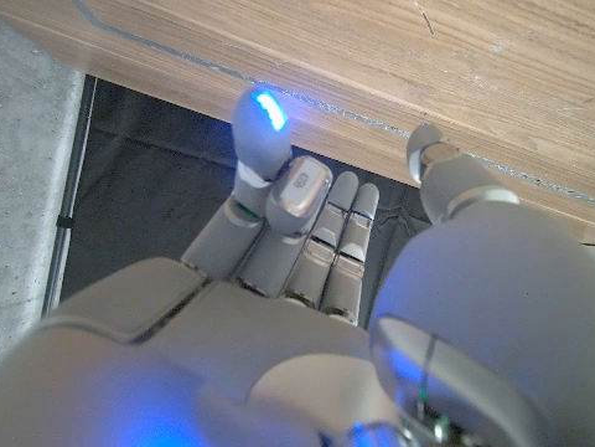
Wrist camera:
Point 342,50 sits 0.27 metres from the camera.
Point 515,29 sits 0.19 metres from the camera.
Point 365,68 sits 0.29 metres from the camera.
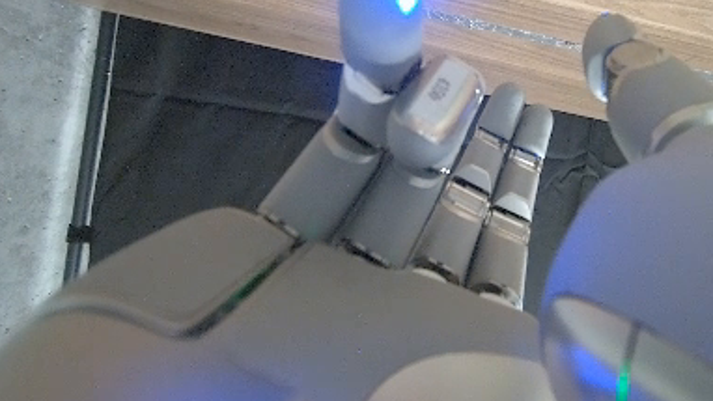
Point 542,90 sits 0.53 metres from the camera.
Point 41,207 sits 0.74 metres from the camera.
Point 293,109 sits 0.70 metres from the camera.
